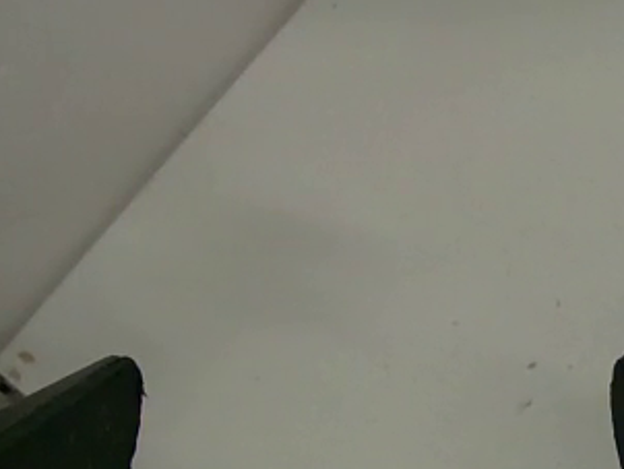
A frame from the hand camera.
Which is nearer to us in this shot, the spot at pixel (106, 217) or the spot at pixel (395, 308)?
spot at pixel (395, 308)

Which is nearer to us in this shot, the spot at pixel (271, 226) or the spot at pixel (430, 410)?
spot at pixel (430, 410)

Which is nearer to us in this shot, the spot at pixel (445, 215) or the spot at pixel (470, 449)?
spot at pixel (470, 449)

